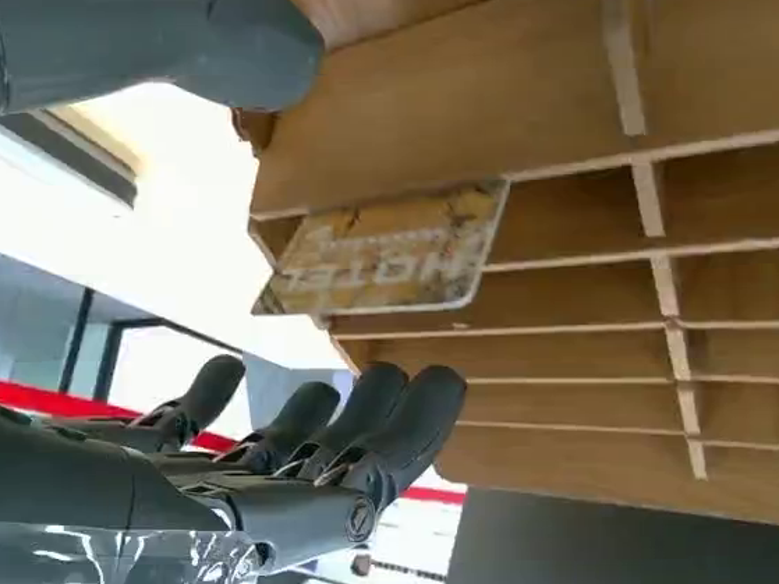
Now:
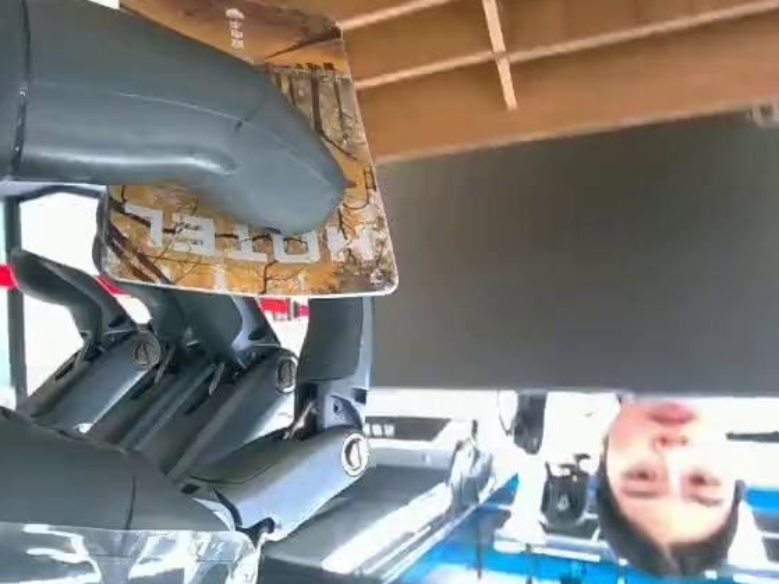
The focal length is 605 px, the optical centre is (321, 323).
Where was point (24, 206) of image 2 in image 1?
[127, 333]
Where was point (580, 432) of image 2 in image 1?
out of view
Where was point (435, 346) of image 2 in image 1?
out of view
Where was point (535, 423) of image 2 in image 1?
out of view
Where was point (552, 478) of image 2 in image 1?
out of view
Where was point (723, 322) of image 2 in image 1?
out of view
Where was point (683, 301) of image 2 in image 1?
out of view
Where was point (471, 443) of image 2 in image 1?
out of view
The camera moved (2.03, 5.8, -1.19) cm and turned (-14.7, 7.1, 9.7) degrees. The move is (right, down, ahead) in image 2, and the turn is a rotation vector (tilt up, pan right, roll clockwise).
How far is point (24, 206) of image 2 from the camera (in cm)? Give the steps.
Match in image 1: (127, 333)
Lens distortion: small
With the camera's turn undone = (127, 333) rotated by (14.7, -7.1, -9.7) degrees = (26, 214)
Shift in y = 214 - 206 = 8 px, too small to triangulate
Depth by eye ≈ 368.9 cm
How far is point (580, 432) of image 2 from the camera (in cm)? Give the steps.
Match in image 1: out of view, so can't triangulate
Depth by eye ≈ 199.5 cm
